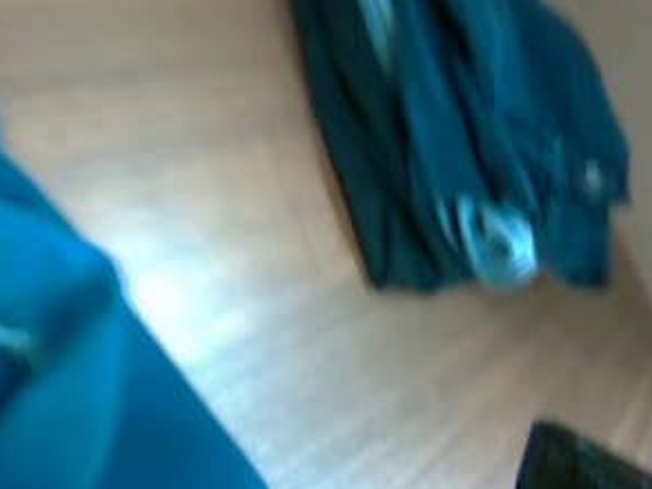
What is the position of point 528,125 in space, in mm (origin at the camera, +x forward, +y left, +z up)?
(503, -128, 79)

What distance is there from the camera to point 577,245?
58.6cm

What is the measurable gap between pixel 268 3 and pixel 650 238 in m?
0.52

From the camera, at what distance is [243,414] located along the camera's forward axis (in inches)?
14.71

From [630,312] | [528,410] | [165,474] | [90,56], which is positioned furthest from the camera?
[630,312]

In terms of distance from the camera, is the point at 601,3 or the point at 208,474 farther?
the point at 601,3

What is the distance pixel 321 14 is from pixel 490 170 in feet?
0.52

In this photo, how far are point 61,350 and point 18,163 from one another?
0.10 metres

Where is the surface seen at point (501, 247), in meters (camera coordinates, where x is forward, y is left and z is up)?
(0.503, -0.110, -0.001)

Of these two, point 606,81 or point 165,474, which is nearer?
point 165,474

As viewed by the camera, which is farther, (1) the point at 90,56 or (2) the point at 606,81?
(2) the point at 606,81

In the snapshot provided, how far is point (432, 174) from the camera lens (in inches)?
18.94

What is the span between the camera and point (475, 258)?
50.6 cm

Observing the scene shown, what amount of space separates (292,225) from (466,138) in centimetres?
13.1

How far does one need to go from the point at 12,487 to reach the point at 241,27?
0.34 m

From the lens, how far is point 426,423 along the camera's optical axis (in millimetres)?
486

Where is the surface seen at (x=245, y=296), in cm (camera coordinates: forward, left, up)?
(40.0, 4.5, -2.9)

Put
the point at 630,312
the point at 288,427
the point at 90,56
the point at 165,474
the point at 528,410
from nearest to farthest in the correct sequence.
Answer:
the point at 165,474, the point at 90,56, the point at 288,427, the point at 528,410, the point at 630,312

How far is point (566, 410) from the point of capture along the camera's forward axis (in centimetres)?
62.7

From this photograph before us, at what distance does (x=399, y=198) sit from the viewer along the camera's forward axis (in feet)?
1.64

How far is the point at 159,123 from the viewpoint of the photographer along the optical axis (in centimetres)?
39.0

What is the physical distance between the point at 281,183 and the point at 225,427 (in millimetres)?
160

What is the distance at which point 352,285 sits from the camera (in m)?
0.47
